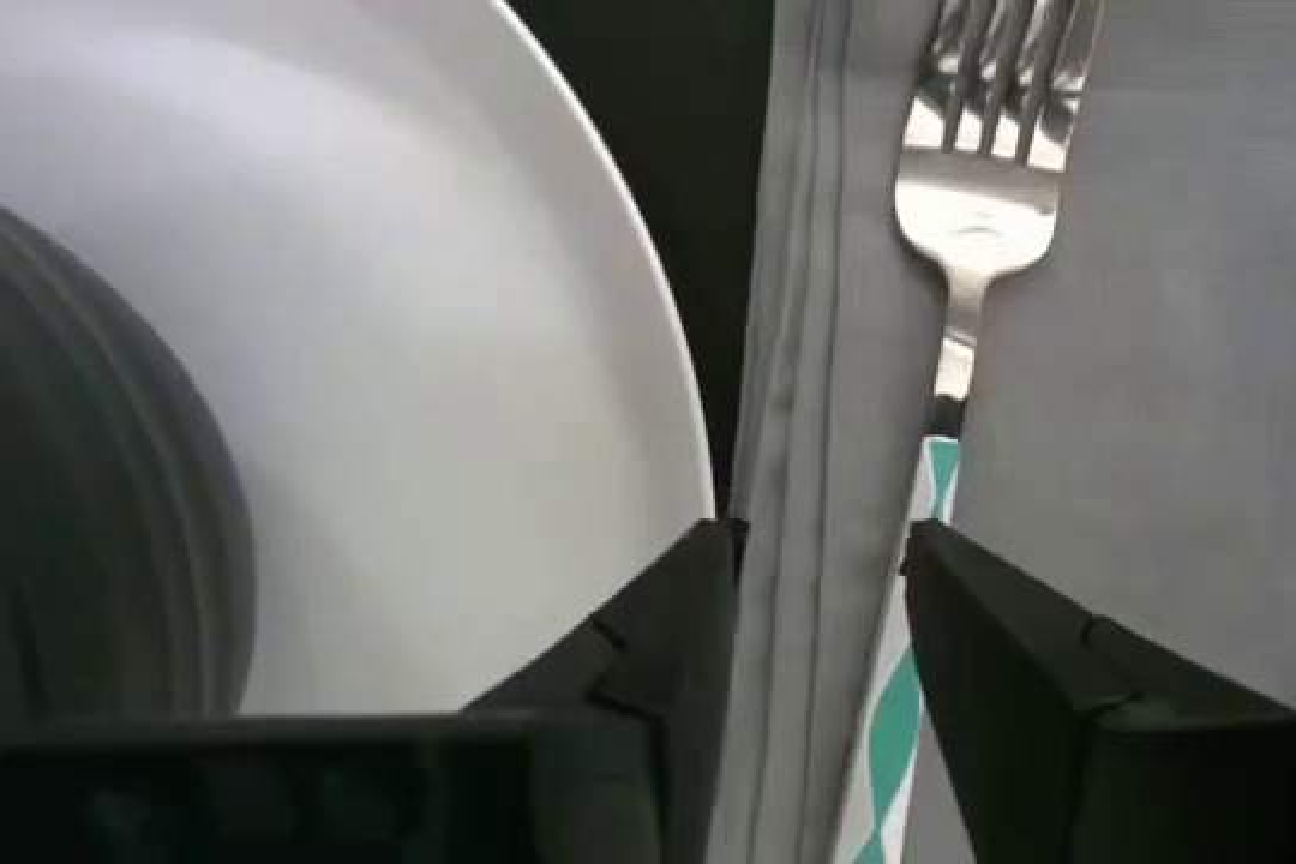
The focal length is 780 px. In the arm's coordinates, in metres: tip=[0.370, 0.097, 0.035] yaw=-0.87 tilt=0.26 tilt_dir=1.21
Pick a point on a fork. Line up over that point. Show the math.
Fork: pixel (987, 166)
Where the gripper would land: (845, 501)
Offset right in the picture ≈ 0.025 m
Offset up in the picture ≈ 0.060 m
Picture right, in the arm's axes = (cos(yaw), sin(yaw)) = (cos(-0.87), sin(-0.87)) = (0.645, -0.764)
Picture up, in the arm's axes = (-sin(yaw), cos(yaw)) = (0.764, 0.645)
Move = offset right × picture right + offset up × picture up = 0.025 × (0.645, -0.764) + 0.060 × (0.764, 0.645) = (0.062, 0.020) m
Goal = tip + move = (0.370, 0.097) + (0.062, 0.020) = (0.432, 0.117) m
Distance to move = √(0.062² + 0.020²) = 0.065 m
Lined up before the move (within 0.02 m)? 0.065 ≥ 0.02, so no
